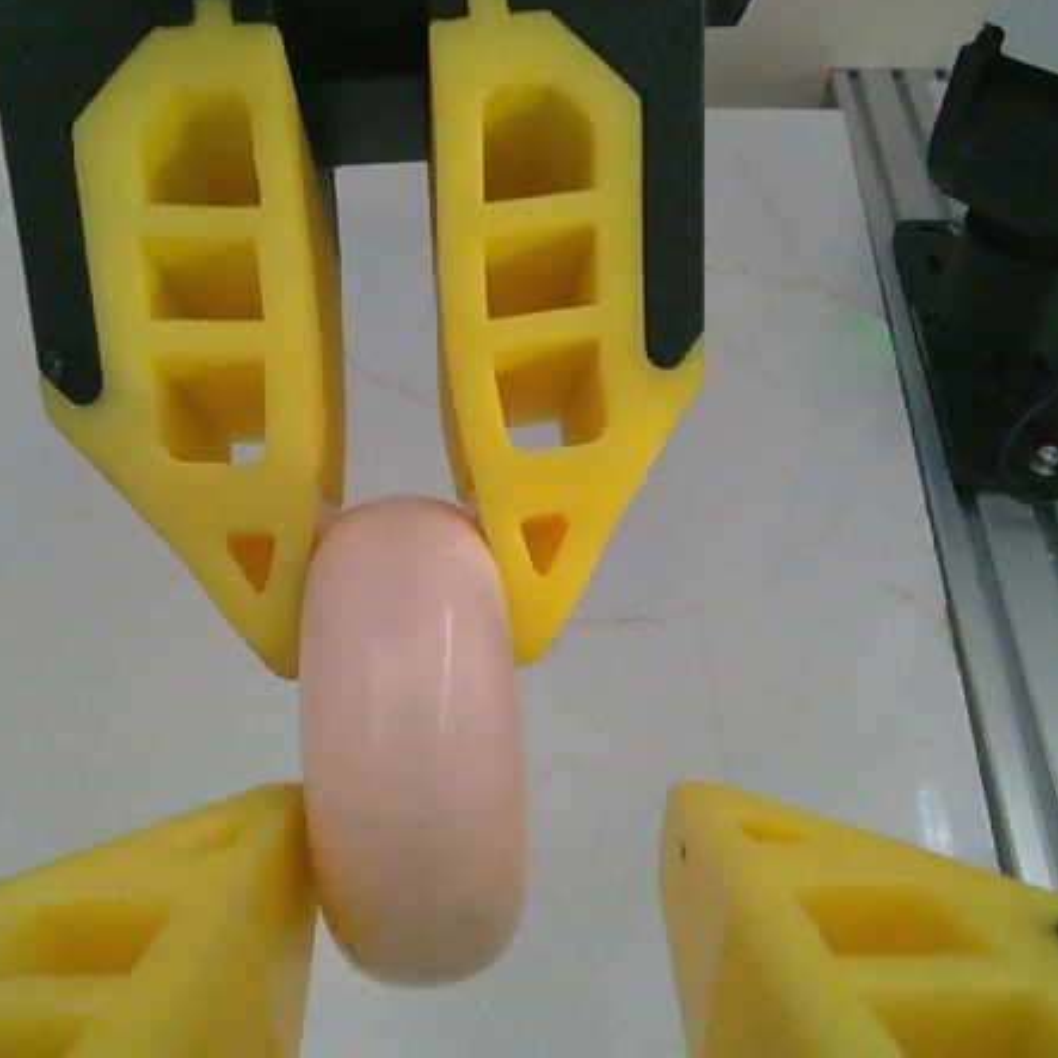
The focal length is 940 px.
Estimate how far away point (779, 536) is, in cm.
38.9
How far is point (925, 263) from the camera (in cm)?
49.7
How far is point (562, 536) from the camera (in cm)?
9.4
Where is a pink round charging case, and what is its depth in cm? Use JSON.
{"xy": [414, 736], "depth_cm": 7.6}
